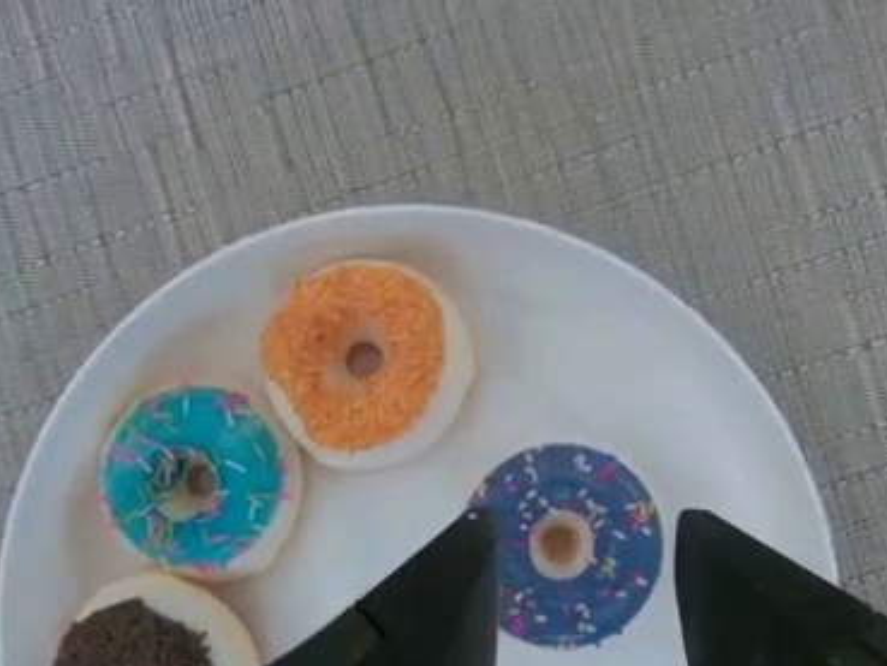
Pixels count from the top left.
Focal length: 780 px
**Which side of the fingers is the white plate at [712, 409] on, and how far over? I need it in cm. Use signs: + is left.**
-3.3

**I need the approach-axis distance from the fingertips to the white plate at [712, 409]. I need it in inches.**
2.8

